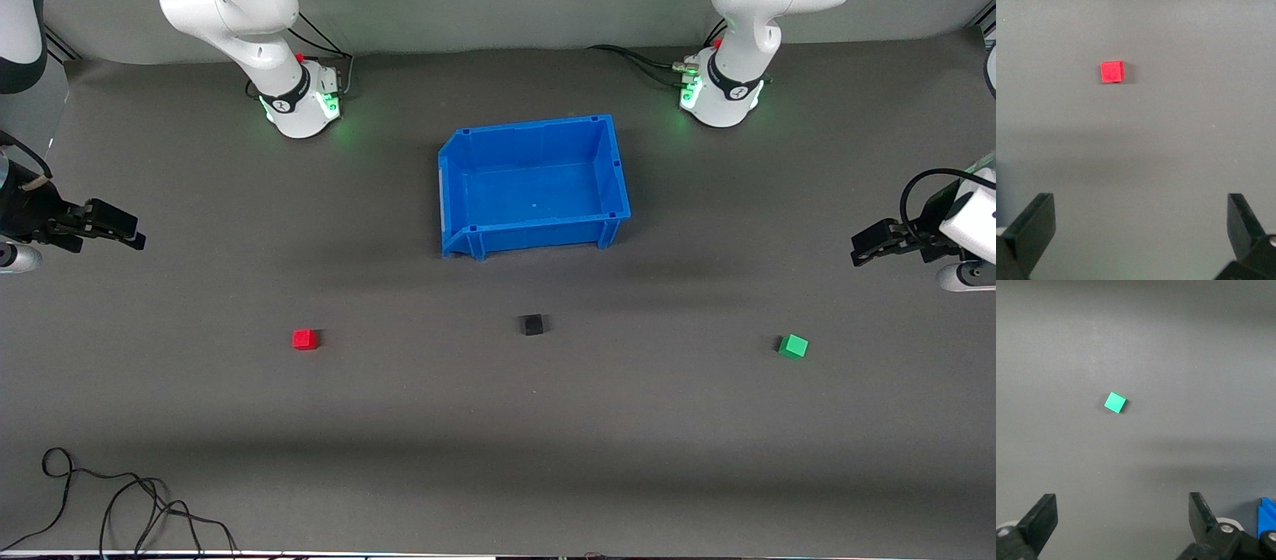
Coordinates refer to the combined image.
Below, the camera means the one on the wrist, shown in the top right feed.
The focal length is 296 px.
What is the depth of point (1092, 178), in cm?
62.2
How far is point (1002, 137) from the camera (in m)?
0.616
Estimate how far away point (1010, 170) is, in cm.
62.7
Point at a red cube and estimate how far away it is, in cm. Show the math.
Position in the image: (1112, 72)
Edge pixels: (1100, 72), (1124, 71)
Span in the image = √((1124 - 1100)² + (72 - 71)²) = 24 px
Physical span ≈ 4.6 cm
Distance from the camera = focal length · physical span / span in the image = 296 · 4.6 / 24 = 56.7 cm
